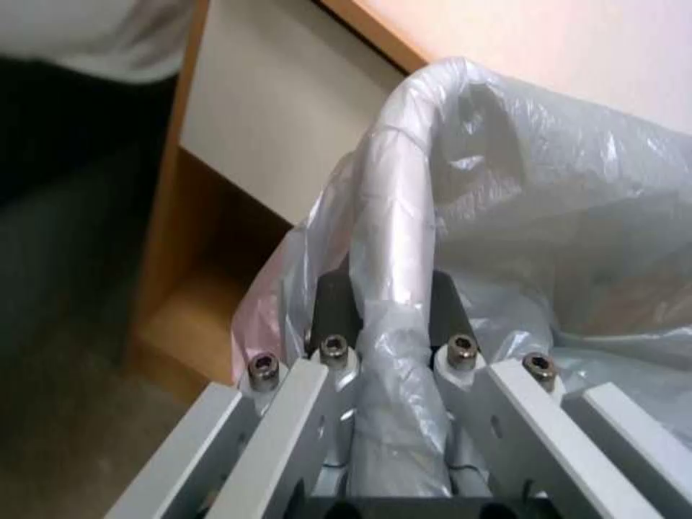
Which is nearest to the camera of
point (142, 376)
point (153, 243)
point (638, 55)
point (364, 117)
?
point (364, 117)

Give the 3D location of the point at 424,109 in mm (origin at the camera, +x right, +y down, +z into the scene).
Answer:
(25, -37, 115)

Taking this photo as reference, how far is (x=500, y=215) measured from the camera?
0.490ft

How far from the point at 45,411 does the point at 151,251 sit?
7.42 inches

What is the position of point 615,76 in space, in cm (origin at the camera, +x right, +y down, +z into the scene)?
(43.4, -22.2, 56.3)

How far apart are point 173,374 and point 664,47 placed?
80.9 centimetres

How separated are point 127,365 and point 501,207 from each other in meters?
0.49

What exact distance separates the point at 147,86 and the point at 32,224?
162 millimetres

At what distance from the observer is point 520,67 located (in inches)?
22.60

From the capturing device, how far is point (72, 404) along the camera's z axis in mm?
422

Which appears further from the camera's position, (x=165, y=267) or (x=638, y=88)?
(x=638, y=88)

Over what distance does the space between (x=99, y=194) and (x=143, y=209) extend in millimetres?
174

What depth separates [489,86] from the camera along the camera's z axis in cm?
12.1

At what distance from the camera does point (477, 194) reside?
0.14m

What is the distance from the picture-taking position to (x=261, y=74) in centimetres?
30.3

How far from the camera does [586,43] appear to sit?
1.809 feet

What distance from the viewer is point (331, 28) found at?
283 millimetres

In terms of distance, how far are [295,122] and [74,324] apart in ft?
1.30

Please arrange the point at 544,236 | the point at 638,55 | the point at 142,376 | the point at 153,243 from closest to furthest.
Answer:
the point at 544,236 → the point at 153,243 → the point at 142,376 → the point at 638,55

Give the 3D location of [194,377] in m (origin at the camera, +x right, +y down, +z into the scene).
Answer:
(-0.199, 0.114, 0.459)

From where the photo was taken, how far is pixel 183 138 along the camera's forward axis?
0.34 meters

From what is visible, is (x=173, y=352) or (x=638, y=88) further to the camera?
(x=638, y=88)
